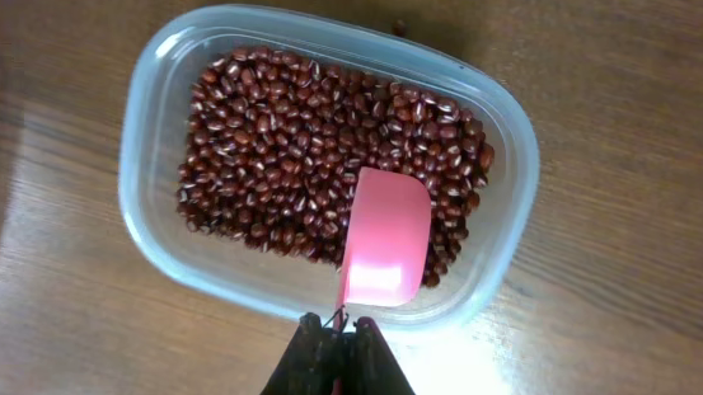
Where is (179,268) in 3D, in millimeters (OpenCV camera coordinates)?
(-73, 30, 175)

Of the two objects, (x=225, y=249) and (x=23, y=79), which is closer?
(x=225, y=249)

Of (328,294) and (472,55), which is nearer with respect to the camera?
(472,55)

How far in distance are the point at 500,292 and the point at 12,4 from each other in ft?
1.06

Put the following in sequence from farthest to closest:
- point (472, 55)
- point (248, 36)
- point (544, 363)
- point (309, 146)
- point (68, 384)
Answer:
point (68, 384)
point (544, 363)
point (472, 55)
point (309, 146)
point (248, 36)

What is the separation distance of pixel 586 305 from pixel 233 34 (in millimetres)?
242

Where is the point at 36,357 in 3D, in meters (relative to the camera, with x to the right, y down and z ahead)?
(-0.218, 0.111, 0.282)

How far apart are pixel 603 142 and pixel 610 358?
0.13m

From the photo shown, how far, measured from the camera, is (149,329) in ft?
0.89

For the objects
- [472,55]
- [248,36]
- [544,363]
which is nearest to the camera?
[248,36]

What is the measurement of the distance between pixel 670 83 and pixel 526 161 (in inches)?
4.88

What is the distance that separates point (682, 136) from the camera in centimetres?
21.9

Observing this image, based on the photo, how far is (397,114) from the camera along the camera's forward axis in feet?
0.59

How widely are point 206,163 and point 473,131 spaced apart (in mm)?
121

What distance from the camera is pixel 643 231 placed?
0.23 meters

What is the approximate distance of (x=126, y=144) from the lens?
161 millimetres

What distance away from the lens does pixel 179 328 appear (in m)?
0.27

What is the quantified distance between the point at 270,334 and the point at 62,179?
15.9cm

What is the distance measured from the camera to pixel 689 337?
0.25 m

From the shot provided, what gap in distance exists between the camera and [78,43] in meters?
0.23

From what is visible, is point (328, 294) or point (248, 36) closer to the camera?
point (248, 36)

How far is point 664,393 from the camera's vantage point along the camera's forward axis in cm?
25.8

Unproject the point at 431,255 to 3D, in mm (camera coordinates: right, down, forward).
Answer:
(37, 27, 193)
